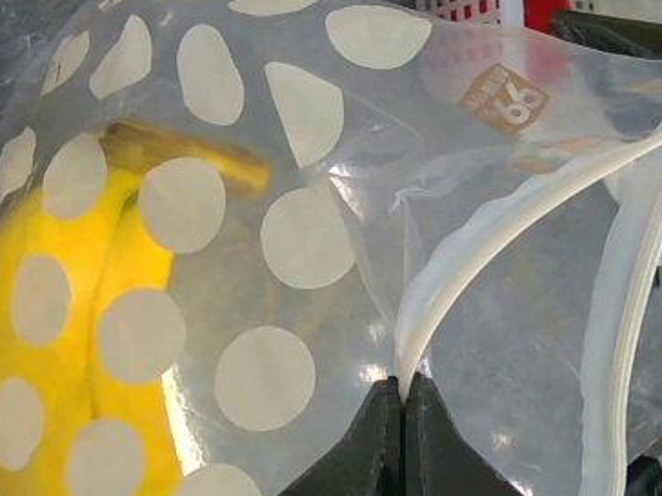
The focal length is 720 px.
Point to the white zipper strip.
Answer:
(459, 260)

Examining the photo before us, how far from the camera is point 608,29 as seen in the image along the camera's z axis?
301 mm

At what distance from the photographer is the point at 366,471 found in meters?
0.093

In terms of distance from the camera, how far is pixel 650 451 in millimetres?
631

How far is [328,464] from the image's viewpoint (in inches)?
3.85

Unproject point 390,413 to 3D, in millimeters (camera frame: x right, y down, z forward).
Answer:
(10, 29, 123)

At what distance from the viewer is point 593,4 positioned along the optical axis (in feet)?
1.678

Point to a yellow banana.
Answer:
(66, 349)

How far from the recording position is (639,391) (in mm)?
603

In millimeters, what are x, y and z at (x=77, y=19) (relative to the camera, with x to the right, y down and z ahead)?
(-99, -90, 302)

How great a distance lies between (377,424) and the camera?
0.376ft

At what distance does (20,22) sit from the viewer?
0.995 feet
